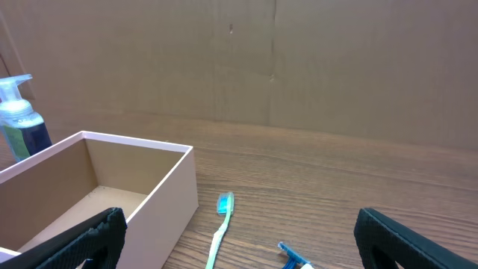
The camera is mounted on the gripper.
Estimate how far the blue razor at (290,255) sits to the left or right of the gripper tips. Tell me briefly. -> From here, 60 millimetres right.
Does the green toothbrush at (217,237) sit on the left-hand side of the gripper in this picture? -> yes
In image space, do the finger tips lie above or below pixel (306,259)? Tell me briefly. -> In the frame, the finger tips are above pixel (306,259).
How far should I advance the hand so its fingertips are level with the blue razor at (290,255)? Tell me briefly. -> Roughly 122 millimetres ahead of the tips.
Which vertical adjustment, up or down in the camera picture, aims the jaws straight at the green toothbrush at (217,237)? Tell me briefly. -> Down in the wrist-cam view.
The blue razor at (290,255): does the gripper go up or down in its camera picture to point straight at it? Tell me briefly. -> It has to go down to point at the blue razor at (290,255).
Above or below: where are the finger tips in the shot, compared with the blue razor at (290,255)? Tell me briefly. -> In the shot, the finger tips are above the blue razor at (290,255).
